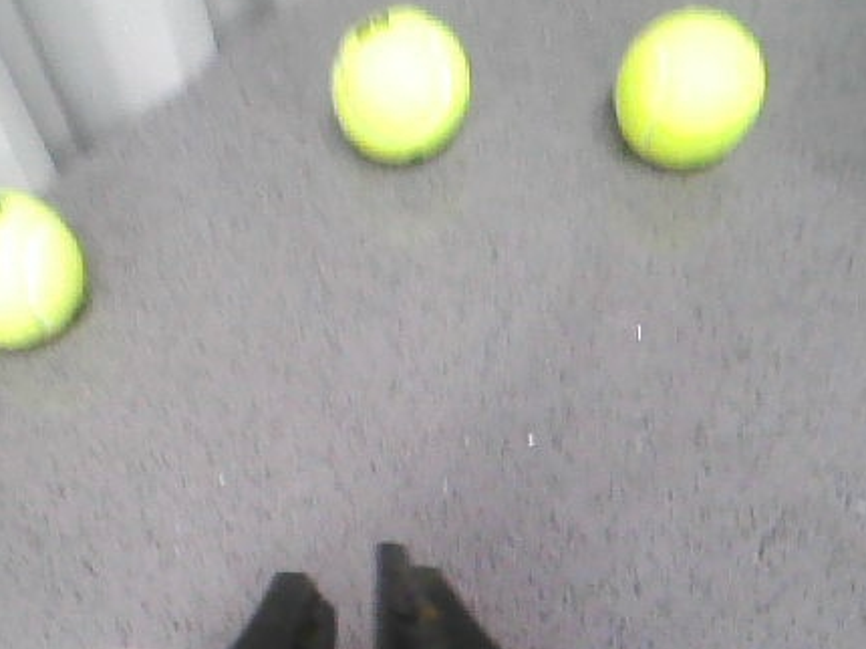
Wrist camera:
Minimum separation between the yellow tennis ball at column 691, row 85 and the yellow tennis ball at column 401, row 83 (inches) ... 3
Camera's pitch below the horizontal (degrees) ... 54
